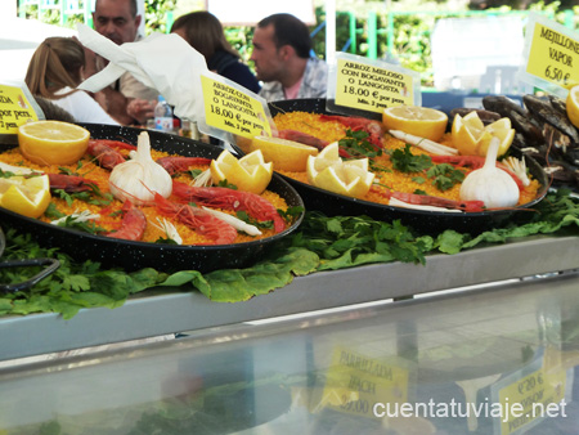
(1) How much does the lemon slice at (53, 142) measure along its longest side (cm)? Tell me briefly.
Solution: Tip to tip, the lemon slice at (53, 142) measures about 7.6 cm.
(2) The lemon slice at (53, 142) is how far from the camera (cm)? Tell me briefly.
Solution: The depth of the lemon slice at (53, 142) is 118.6 cm.
